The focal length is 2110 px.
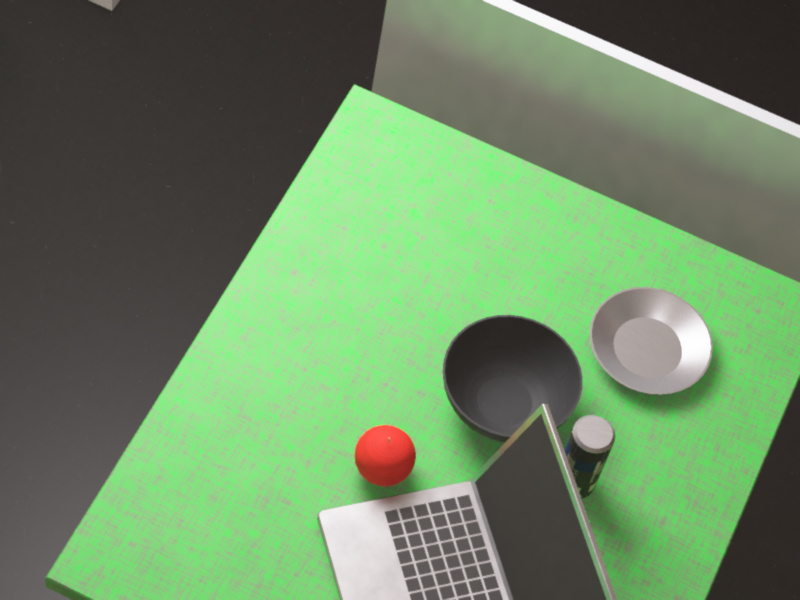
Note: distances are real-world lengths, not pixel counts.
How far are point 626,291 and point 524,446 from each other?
361 millimetres

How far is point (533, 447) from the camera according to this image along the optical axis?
8.357ft

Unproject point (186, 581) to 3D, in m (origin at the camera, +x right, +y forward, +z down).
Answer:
(-0.260, 2.559, 0.342)

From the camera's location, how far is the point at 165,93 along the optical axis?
13.378 ft

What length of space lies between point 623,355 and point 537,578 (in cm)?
39.6

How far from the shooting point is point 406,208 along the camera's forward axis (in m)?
2.89

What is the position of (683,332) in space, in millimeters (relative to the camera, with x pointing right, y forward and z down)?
(380, 2824, 44)

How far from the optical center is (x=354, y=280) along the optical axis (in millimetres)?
2817

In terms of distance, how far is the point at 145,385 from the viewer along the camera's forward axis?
3.73 m

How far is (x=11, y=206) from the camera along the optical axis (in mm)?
3899

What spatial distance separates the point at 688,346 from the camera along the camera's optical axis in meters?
2.81

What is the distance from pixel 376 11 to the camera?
424.7 cm

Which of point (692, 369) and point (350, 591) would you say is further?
point (692, 369)

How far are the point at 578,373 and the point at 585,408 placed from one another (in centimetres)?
7.4

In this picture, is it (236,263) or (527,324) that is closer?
(527,324)

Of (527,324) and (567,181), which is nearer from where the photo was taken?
(527,324)

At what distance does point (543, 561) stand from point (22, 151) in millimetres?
1794

